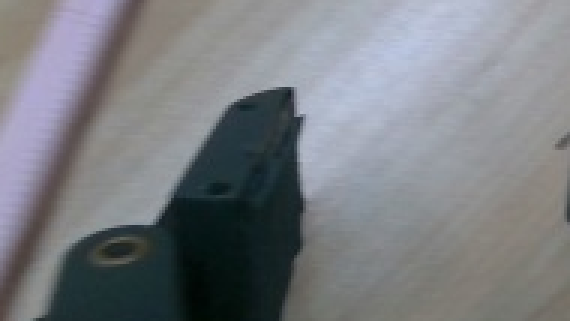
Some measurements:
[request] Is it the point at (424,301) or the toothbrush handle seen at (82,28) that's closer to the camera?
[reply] The point at (424,301) is closer to the camera.
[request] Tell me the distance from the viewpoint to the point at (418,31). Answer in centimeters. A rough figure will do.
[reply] About 14 cm from the camera.
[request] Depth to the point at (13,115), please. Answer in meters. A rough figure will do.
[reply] It's roughly 0.14 m from the lens.
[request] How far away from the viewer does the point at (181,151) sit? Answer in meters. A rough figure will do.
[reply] About 0.14 m from the camera.
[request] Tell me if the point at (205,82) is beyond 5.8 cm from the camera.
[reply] Yes
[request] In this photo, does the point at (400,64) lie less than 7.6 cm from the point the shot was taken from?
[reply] No
